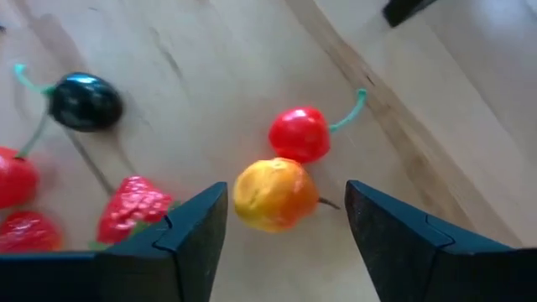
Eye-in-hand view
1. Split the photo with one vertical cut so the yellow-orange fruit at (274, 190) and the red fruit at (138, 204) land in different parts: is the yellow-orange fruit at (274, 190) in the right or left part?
Right
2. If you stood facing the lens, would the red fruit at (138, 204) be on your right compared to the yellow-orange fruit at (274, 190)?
Yes
